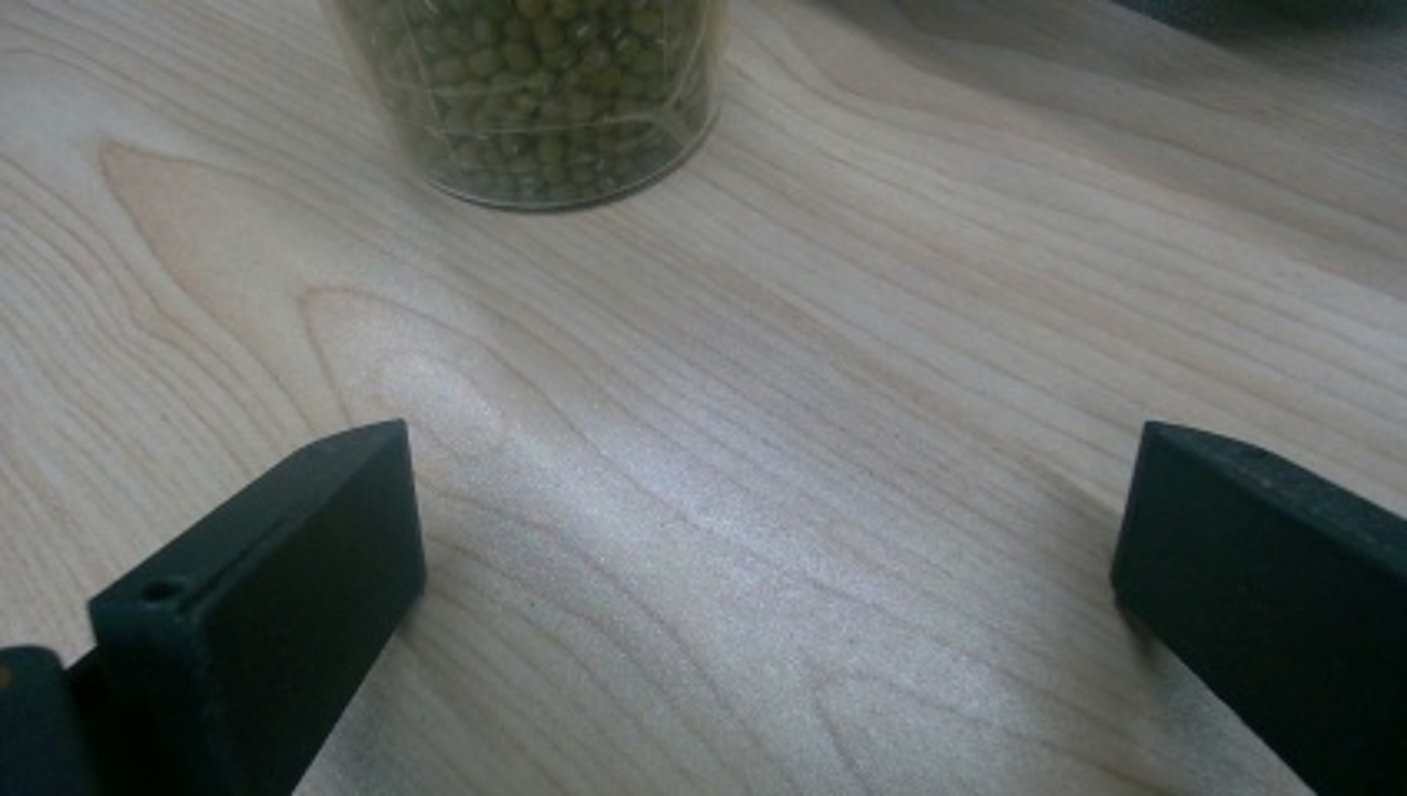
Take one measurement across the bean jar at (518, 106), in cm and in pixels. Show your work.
Physical span ~ 5.7 cm
Edge pixels: (383, 106), (715, 106)
Apparent span = 715 - 383 = 332 px
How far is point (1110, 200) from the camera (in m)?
0.132
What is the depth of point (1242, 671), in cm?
6.9
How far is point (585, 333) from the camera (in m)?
0.120
